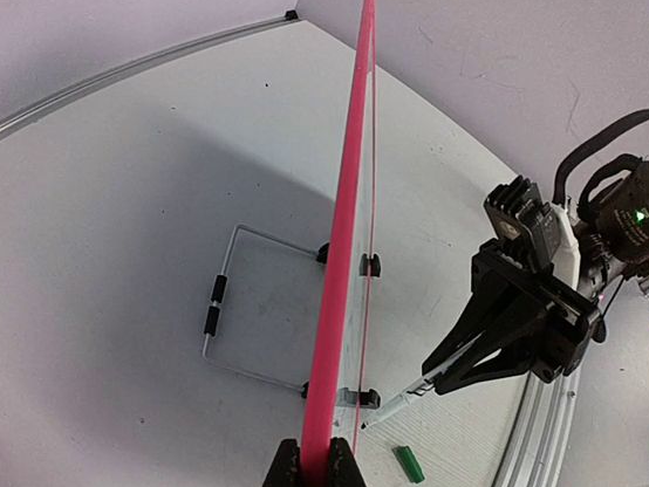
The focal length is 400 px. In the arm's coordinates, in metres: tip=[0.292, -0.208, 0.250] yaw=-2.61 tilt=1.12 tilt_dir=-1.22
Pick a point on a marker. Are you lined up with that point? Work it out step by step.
Marker: pixel (423, 385)
Going straight down, the gripper lands at: (213, 484)
Offset right in the image ≈ 0.108 m
Offset up in the image ≈ 0.057 m
Image right, in the arm's axes = (cos(yaw), sin(yaw)) = (cos(-2.61), sin(-2.61)) = (-0.862, -0.507)
Image up, in the arm's axes = (-sin(yaw), cos(yaw)) = (0.507, -0.862)
Move = offset right × image right + offset up × image up = 0.108 × (-0.862, -0.507) + 0.057 × (0.507, -0.862) = (-0.064, -0.104) m
Target = tip + move = (0.292, -0.208) + (-0.064, -0.104) = (0.228, -0.312) m
Length of the move = √((-0.064)² + (-0.104)²) = 0.122 m
Lined up (within 0.02 m)? 0.122 ≥ 0.02, so no
